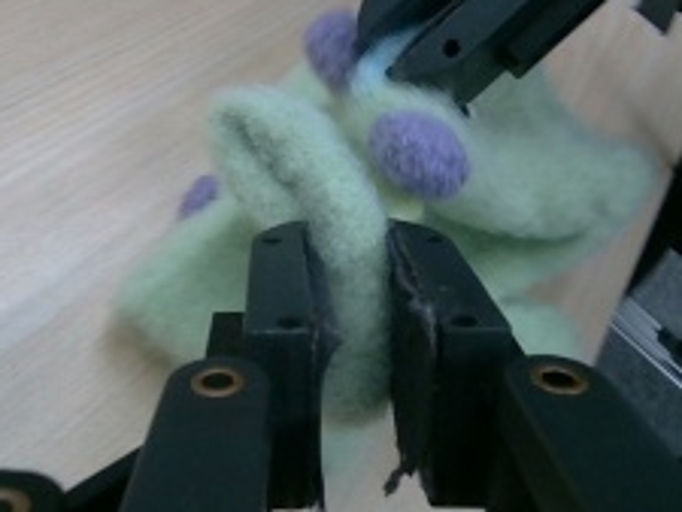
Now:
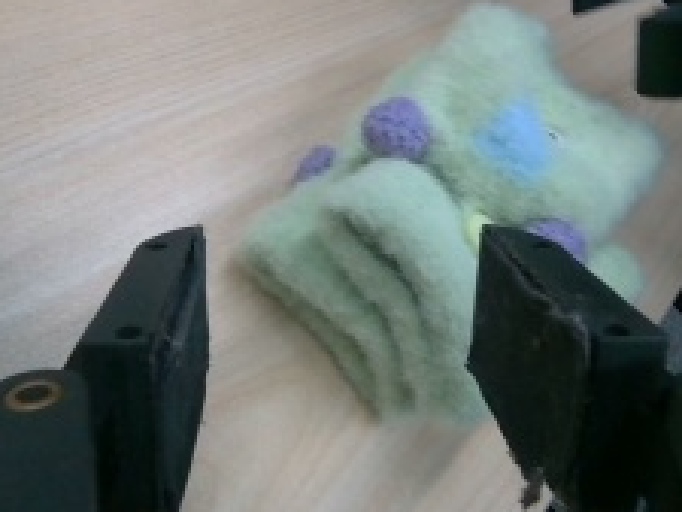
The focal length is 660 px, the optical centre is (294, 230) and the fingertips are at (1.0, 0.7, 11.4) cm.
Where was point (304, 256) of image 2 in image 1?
[179, 314]
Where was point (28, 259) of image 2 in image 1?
out of view
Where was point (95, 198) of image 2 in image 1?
out of view
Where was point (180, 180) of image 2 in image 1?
[47, 251]
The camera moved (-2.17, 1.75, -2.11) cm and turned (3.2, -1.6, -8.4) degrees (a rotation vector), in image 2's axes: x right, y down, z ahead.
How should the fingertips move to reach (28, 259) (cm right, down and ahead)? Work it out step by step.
Same point in image 1: out of view, so can't triangulate
Estimated depth ≈ 13.7 cm
Right of the camera = (x - centre x) · depth / focal length = (28 - 294) · 13.7 / 660 = -5.5 cm
Down from the camera = (y - centre y) · depth / focal length = (259 - 230) · 13.7 / 660 = 0.6 cm
Offset = (right, down, depth) - fingertips = (-5.5, 0.6, 13.7) - (1.0, 0.7, 11.4) = (-6.5, -0.1, 2.3) cm
If I closed now, would that point be between the fingertips? no
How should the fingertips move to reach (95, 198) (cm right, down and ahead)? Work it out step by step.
Same point in image 1: out of view, so can't triangulate
Estimated depth ≈ 15.1 cm
Right of the camera = (x - centre x) · depth / focal length = (95 - 294) · 15.1 / 660 = -4.6 cm
Down from the camera = (y - centre y) · depth / focal length = (198 - 230) · 15.1 / 660 = -0.7 cm
Offset = (right, down, depth) - fingertips = (-4.6, -0.7, 15.1) - (1.0, 0.7, 11.4) = (-5.6, -1.4, 3.7) cm
If I closed now, would that point be between the fingertips? no
